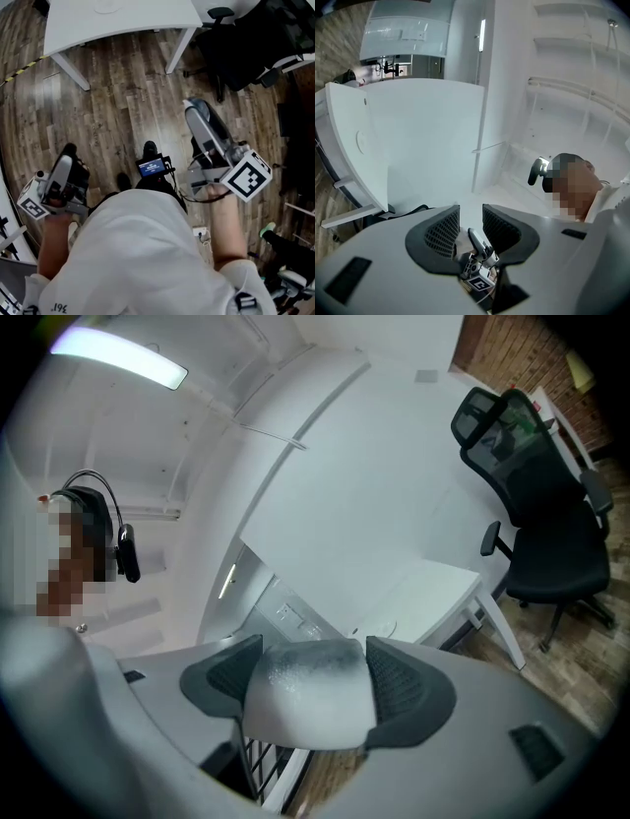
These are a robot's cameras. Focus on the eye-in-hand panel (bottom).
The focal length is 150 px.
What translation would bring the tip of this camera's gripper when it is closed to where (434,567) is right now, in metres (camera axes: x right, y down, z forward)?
(0.700, -0.036, 0.599)

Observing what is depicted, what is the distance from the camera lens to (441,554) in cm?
89.9

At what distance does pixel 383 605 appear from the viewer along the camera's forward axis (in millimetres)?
1000

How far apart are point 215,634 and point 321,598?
15.866ft

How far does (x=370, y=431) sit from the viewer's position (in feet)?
3.06

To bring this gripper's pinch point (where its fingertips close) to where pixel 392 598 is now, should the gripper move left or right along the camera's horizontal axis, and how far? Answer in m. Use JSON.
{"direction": "right", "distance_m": 0.557}

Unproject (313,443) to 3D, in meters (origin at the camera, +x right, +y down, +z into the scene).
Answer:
(0.007, -1.079, 1.106)

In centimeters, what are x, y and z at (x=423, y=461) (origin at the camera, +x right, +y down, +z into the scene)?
(84.8, -79.1, 83.9)

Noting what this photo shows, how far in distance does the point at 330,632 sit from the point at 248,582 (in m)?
2.83

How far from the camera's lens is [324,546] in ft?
3.96

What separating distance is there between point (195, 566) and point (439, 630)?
2.96 m

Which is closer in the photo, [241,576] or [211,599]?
[211,599]

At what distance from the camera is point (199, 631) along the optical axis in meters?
2.19

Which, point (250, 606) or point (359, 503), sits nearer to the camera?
point (359, 503)

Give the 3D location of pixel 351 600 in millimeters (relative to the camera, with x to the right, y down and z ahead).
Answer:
(324, 302, 1186)

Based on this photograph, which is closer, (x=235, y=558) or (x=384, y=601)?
(x=384, y=601)

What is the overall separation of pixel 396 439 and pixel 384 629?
4.567 ft

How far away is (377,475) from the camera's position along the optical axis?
0.98 metres

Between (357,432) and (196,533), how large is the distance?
7.407 feet

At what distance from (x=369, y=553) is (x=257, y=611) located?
439.1 cm

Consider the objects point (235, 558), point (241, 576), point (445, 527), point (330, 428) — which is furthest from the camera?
point (241, 576)

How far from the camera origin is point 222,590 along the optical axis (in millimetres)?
1960

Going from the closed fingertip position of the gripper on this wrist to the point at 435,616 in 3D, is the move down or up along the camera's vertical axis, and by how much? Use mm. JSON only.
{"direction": "down", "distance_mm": 151}

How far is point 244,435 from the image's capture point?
1274mm

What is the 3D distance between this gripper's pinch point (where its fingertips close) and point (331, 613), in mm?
1234

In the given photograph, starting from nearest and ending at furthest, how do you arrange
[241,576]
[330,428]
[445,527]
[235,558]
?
[445,527] < [330,428] < [235,558] < [241,576]

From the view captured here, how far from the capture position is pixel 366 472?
3.305ft
